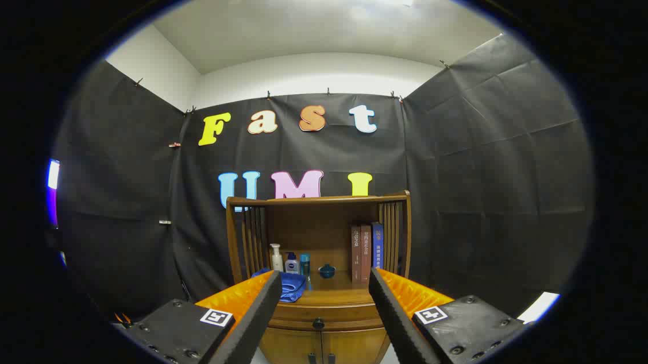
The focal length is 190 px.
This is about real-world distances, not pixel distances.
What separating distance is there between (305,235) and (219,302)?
778mm

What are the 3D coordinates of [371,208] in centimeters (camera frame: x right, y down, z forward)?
(22.0, 14.0, 84.6)

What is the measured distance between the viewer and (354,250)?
654 millimetres

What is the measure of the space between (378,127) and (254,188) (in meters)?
1.015

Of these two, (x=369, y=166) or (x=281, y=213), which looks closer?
(x=281, y=213)

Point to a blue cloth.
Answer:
[292,285]

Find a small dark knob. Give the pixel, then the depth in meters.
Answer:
(319, 324), 0.406 meters

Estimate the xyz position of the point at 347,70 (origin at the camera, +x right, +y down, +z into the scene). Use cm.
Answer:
(24.5, -135.2, 163.5)

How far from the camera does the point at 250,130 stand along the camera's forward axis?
1296 millimetres

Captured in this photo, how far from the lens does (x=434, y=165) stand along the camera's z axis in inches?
41.18

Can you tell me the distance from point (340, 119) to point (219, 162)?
0.963 m

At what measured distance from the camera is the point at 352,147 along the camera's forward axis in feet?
4.139

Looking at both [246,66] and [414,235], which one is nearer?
[414,235]

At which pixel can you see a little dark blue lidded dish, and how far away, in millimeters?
[326, 270], 689 millimeters

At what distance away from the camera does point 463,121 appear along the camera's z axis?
0.813m

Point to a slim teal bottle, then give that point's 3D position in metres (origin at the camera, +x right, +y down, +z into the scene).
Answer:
(304,264), at (-0.079, 0.372, 0.676)

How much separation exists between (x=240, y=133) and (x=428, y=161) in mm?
1351

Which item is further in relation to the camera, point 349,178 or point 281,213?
point 349,178

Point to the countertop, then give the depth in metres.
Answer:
(334, 297), 0.509 metres

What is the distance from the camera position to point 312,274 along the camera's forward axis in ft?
2.457

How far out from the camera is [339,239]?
0.819 meters

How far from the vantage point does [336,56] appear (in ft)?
5.681

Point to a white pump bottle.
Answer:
[277,258]
